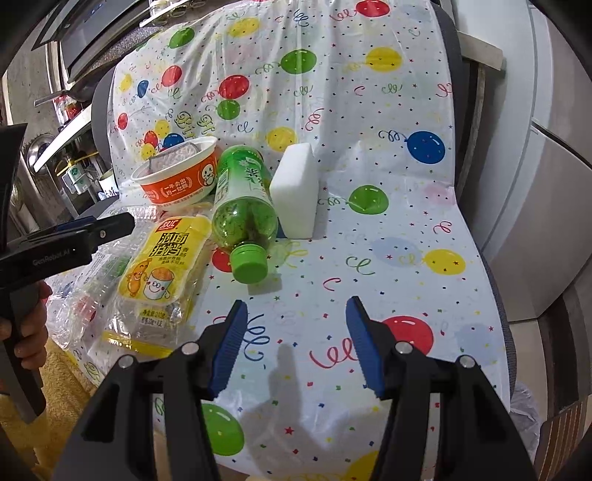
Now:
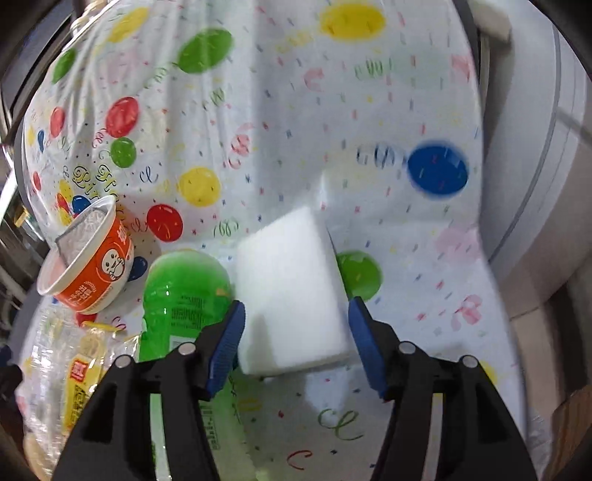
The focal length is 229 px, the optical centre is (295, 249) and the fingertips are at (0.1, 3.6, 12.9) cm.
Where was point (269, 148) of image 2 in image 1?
[330, 123]
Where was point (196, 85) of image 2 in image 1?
[291, 80]
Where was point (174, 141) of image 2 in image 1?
[271, 109]
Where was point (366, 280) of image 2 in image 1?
[379, 202]
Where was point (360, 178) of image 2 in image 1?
[379, 146]
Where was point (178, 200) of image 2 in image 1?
[264, 146]
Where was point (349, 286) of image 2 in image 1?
[368, 204]
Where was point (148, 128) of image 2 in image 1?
[253, 98]
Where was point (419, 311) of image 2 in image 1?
[410, 222]
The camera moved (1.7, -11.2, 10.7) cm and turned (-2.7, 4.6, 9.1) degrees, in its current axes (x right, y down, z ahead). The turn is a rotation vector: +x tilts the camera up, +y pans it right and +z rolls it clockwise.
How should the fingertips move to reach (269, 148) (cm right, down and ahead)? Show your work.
Same point in image 1: (330, 123)
Lens distortion: too large to triangulate
Depth by eye: about 16.1 cm
Right of the camera: about -2.0 cm
Down from the camera: about -7.7 cm
From the fingertips = (right, down, depth) - fingertips = (-2.0, -7.7, 16.1) - (0.1, 3.6, 12.9) = (-2.1, -11.3, 3.2) cm
Between the fingers? no
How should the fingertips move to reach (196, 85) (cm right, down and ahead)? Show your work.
Same point in image 1: (291, 80)
Lens distortion: too large to triangulate
Depth by eye: about 13.9 cm
Right of the camera: about -8.2 cm
Down from the camera: about -13.5 cm
From the fingertips = (right, down, depth) - fingertips = (-8.2, -13.5, 13.9) - (0.1, 3.6, 12.9) = (-8.3, -17.1, 1.0) cm
Between the fingers? no
